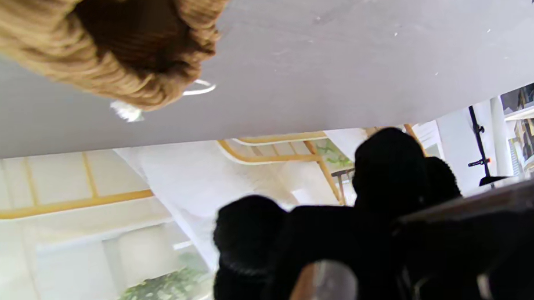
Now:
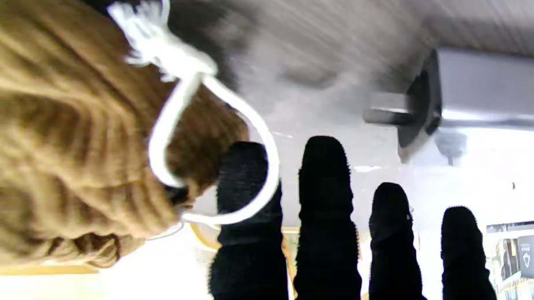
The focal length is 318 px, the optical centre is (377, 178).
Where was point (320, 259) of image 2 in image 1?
moved
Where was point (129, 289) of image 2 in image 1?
[187, 205]
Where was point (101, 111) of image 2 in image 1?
out of view
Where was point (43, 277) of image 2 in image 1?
[109, 205]
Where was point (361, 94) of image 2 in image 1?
out of view
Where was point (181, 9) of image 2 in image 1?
out of view
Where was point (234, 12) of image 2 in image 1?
out of view
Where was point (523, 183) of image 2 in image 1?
out of view
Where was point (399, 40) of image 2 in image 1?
out of view
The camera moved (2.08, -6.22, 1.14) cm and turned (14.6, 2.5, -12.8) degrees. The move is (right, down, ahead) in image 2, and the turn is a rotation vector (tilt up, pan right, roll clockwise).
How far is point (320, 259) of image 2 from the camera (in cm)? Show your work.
Same point in image 1: it moved, so can't triangulate
Depth by eye ≈ 9.6 cm
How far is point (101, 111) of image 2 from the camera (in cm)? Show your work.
Same point in image 1: out of view, so can't triangulate
Depth by eye ≈ 7.1 cm
